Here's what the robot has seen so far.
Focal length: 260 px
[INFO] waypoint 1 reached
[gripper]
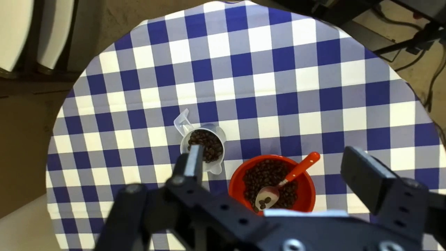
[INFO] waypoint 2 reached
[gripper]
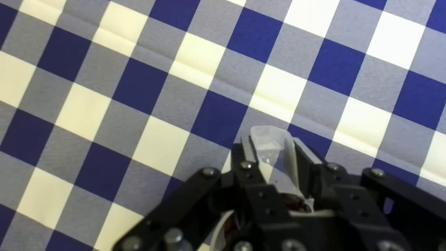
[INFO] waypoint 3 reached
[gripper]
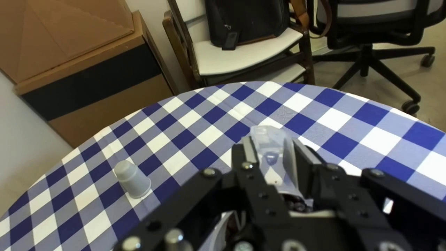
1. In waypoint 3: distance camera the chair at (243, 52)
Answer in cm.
Approximately 102.9 cm.
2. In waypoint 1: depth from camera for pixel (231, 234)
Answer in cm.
Approximately 8.1 cm.
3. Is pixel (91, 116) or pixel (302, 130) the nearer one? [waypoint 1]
Pixel (302, 130).
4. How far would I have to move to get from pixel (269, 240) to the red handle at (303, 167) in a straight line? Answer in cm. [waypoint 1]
Approximately 39.6 cm.
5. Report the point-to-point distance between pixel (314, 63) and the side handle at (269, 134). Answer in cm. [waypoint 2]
Approximately 10.1 cm.
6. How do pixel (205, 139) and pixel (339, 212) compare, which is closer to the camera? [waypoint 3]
Pixel (339, 212).
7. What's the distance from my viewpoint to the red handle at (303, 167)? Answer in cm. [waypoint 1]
Approximately 44.7 cm.
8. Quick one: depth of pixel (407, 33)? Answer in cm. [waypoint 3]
Approximately 106.9 cm.
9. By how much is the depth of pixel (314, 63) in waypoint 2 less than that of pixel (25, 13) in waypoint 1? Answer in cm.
48.3 cm.
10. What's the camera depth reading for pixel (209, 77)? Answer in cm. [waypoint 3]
Approximately 99.1 cm.
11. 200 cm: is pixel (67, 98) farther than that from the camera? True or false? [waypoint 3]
False.
